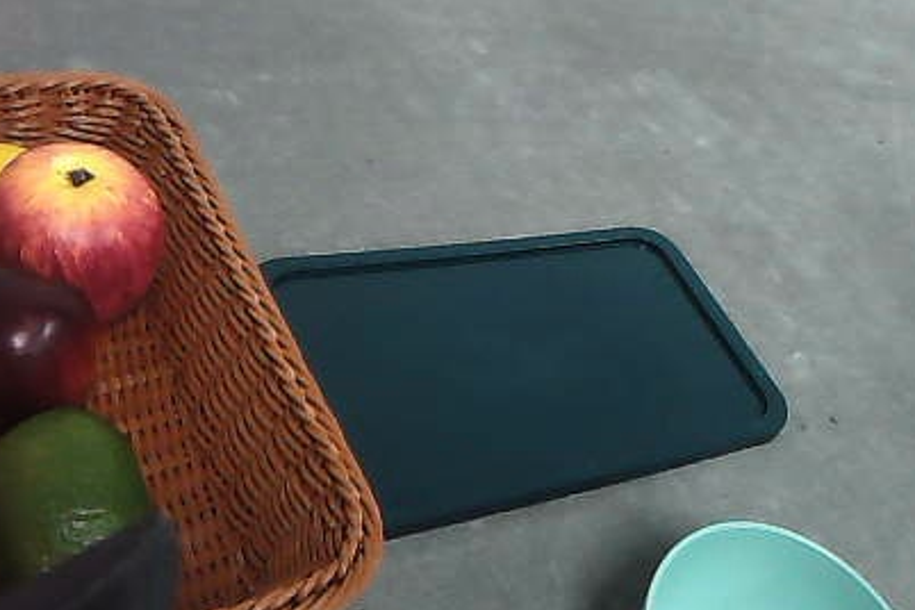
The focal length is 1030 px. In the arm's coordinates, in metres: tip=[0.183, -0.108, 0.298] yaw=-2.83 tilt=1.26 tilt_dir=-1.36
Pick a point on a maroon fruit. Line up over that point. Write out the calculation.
Maroon fruit: at (3, 347)
Where the gripper would land: below the image
Gap right in the image ~ -0.148 m
Gap up in the image ~ 0.194 m
Image right, in the arm's axes = (cos(yaw), sin(yaw)) = (cos(-2.83), sin(-2.83)) = (-0.952, -0.307)
Image up, in the arm's axes = (-sin(yaw), cos(yaw)) = (0.307, -0.952)
Move = gap right * image right + gap up * image up = -0.148 * (-0.952, -0.307) + 0.194 * (0.307, -0.952) = (0.200, -0.139) m
Goal = tip + move = (0.183, -0.108) + (0.200, -0.139) = (0.383, -0.247) m
Length of the move = sqrt(0.200**2 + (-0.139)**2) = 0.244 m
Lined up already (within 0.02 m)? 0.244 >= 0.02, so no
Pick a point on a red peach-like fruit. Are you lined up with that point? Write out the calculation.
Red peach-like fruit: at (73, 221)
Where the gripper would land: below the image
Gap right in the image ~ -0.145 m
Gap up in the image ~ 0.254 m
Image right, in the arm's axes = (cos(yaw), sin(yaw)) = (cos(-2.83), sin(-2.83)) = (-0.952, -0.307)
Image up, in the arm's axes = (-sin(yaw), cos(yaw)) = (0.307, -0.952)
Move = gap right * image right + gap up * image up = -0.145 * (-0.952, -0.307) + 0.254 * (0.307, -0.952) = (0.216, -0.197) m
Goal = tip + move = (0.183, -0.108) + (0.216, -0.197) = (0.399, -0.305) m
Length of the move = sqrt(0.216**2 + (-0.197)**2) = 0.292 m
Lined up (within 0.02 m)? 0.292 >= 0.02, so no
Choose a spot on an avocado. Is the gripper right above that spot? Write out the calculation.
Avocado: at (60, 490)
Where the gripper would land: below the image
Gap right in the image ~ -0.110 m
Gap up in the image ~ 0.144 m
Image right, in the arm's axes = (cos(yaw), sin(yaw)) = (cos(-2.83), sin(-2.83)) = (-0.952, -0.307)
Image up, in the arm's axes = (-sin(yaw), cos(yaw)) = (0.307, -0.952)
Move = gap right * image right + gap up * image up = -0.110 * (-0.952, -0.307) + 0.144 * (0.307, -0.952) = (0.149, -0.103) m
Goal = tip + move = (0.183, -0.108) + (0.149, -0.103) = (0.332, -0.211) m
Length of the move = sqrt(0.149**2 + (-0.103)**2) = 0.181 m
Lined up (within 0.02 m)? 0.181 >= 0.02, so no
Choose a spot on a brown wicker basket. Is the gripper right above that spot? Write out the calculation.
Brown wicker basket: at (251, 399)
Where the gripper would land: below the image
Gap right in the image ~ -0.064 m
Gap up in the image ~ 0.214 m
Image right, in the arm's axes = (cos(yaw), sin(yaw)) = (cos(-2.83), sin(-2.83)) = (-0.952, -0.307)
Image up, in the arm's axes = (-sin(yaw), cos(yaw)) = (0.307, -0.952)
Move = gap right * image right + gap up * image up = -0.064 * (-0.952, -0.307) + 0.214 * (0.307, -0.952) = (0.127, -0.184) m
Goal = tip + move = (0.183, -0.108) + (0.127, -0.184) = (0.310, -0.292) m
Length of the move = sqrt(0.127**2 + (-0.184)**2) = 0.224 m
Lined up (within 0.02 m)? 0.224 >= 0.02, so no
